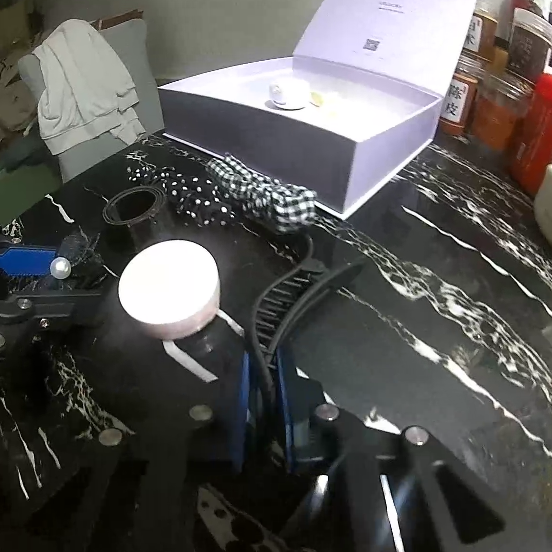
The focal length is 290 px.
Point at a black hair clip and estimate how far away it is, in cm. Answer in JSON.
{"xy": [297, 297], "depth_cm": 14.5}
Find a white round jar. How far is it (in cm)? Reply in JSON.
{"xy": [168, 282], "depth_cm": 13.4}
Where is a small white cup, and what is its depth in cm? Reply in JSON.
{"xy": [287, 93], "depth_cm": 29.3}
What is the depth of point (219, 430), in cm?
7.1
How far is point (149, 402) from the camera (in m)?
0.120
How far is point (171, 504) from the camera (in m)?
0.044
